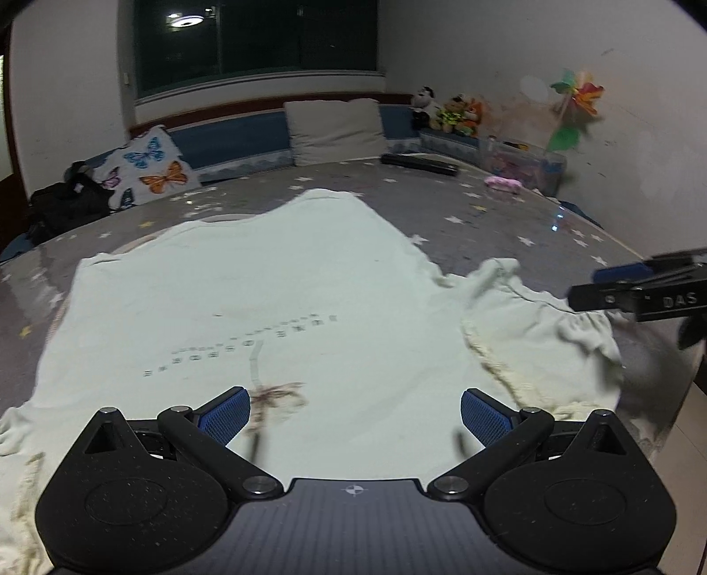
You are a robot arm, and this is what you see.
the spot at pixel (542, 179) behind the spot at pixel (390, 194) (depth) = 82 centimeters
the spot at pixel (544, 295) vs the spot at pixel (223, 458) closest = The spot at pixel (223, 458)
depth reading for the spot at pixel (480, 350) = 21 centimeters
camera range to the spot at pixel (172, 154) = 133 centimeters
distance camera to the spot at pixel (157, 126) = 130 centimeters
